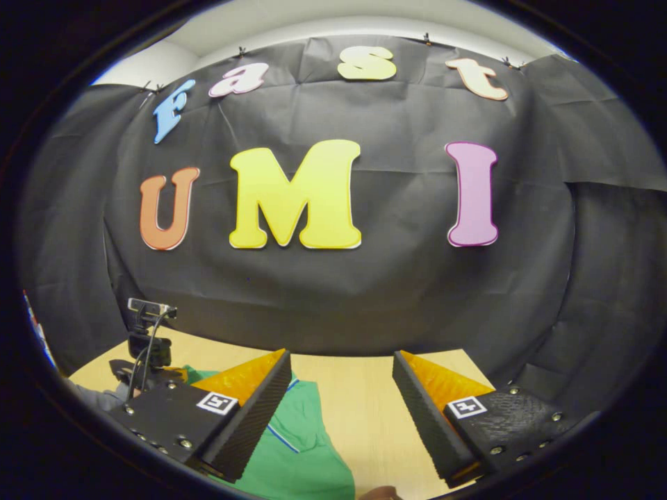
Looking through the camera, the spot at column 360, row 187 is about 51.6 centimeters away.
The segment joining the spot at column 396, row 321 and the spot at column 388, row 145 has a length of 51.7 centimeters.
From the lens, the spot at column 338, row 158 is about 51.7 centimeters away.
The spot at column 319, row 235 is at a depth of 53.3 centimeters.
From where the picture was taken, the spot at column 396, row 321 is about 53.8 centimeters away.
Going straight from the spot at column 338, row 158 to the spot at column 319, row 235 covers 22.5 centimeters.
